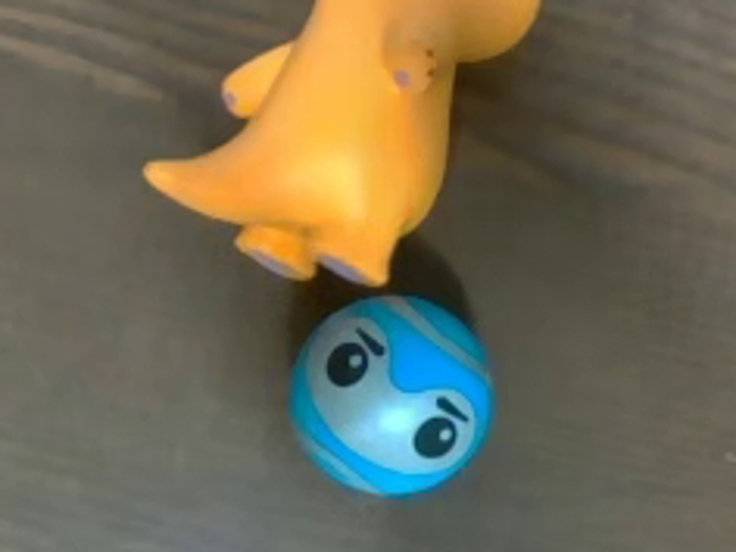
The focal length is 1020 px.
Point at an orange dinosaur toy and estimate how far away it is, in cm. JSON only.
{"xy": [325, 176], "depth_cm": 28.2}
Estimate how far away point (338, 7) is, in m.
0.292
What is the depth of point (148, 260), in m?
0.332
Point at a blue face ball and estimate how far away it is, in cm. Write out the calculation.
Position in the image: (394, 391)
Opposite edges: (291, 396), (491, 396)
Span in the image = 491 - 291 = 200 px
True span ≈ 5.5 cm
Depth = focal length * true span / span in the image = 1020 * 5.5 / 200 = 28.1 cm
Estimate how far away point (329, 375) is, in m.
0.277
